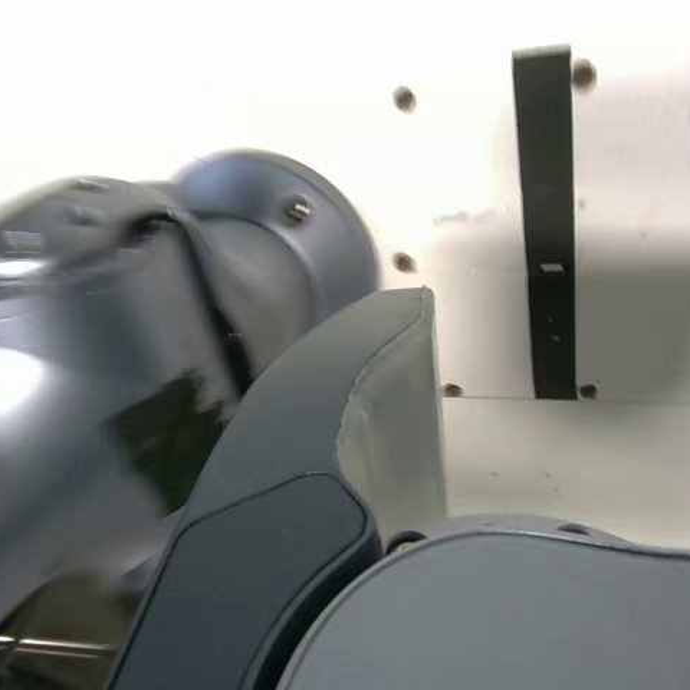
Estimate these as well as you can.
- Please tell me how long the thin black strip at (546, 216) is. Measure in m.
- About 0.149 m.
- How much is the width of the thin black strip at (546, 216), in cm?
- It's about 2.0 cm across.
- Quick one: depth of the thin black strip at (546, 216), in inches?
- I'd say 8.7 in.
